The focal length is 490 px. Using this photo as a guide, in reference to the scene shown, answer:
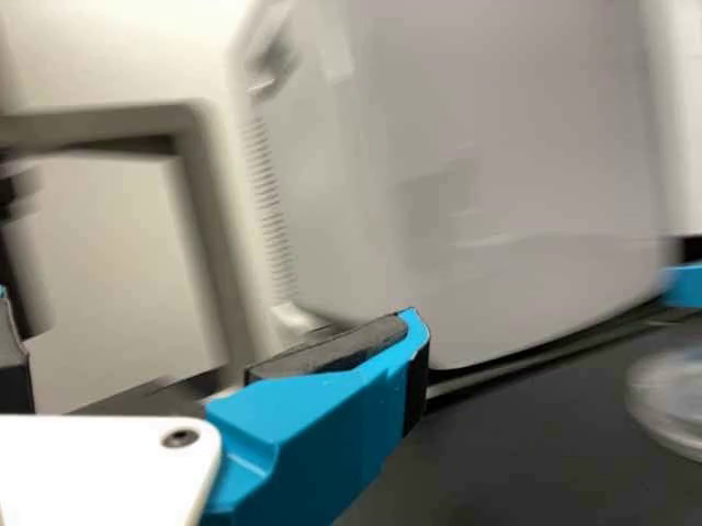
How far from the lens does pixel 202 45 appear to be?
0.483m

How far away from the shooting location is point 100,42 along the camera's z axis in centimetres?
45.4

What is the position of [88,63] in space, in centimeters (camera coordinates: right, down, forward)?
(-23.5, -17.8, 45.0)

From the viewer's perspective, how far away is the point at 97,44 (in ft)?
1.484

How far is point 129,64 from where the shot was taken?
18.18 inches

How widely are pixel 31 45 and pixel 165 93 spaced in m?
0.115

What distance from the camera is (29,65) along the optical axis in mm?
433

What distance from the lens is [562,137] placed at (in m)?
0.337

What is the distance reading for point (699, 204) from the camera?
426 mm

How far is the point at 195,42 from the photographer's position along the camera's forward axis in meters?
0.482

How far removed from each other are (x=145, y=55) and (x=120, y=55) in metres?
0.022

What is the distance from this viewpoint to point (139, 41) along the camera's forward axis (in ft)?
1.526

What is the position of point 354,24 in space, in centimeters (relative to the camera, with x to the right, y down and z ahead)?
(0.4, -13.1, 27.6)

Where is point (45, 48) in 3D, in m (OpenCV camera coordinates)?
(-0.267, -0.187, 0.438)
